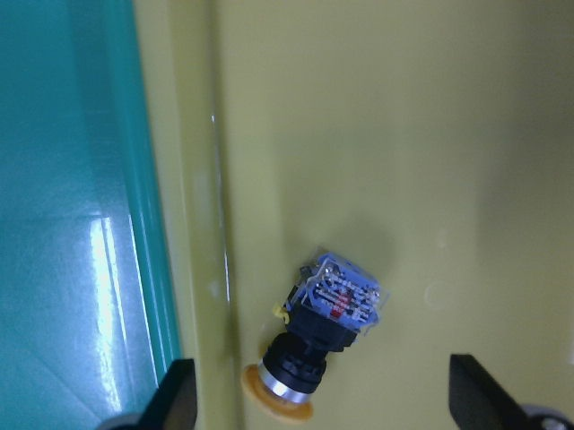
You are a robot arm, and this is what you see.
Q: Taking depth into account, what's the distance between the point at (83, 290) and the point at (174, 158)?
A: Around 8.4 cm
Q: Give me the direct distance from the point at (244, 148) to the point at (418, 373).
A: Around 14.6 cm
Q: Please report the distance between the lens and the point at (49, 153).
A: Around 18.4 cm
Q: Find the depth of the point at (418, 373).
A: Around 21.8 cm
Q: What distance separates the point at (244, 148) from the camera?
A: Around 18.9 cm
